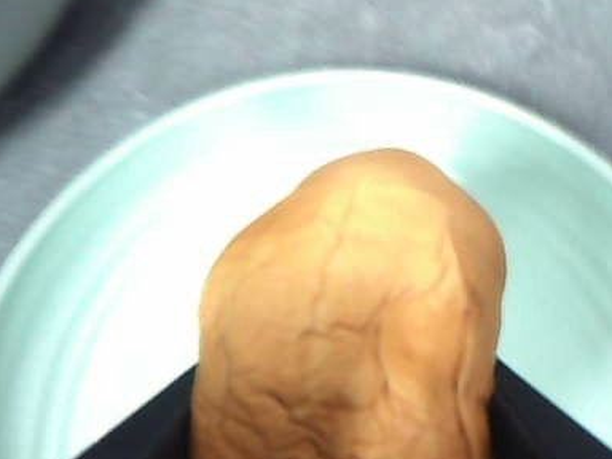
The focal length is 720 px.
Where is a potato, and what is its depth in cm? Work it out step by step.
Pixel: (349, 309)
Endpoints: (197, 369), (492, 382)
Size in pixels = √((492 − 197)² + (382 − 369)²) = 295 px
True size ≈ 4.4 cm
Distance from the camera = focal length × true size / size in pixels = 720 × 4.4 / 295 = 10.7 cm
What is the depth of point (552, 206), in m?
0.190
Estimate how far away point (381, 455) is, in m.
0.096
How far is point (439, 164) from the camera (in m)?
0.202
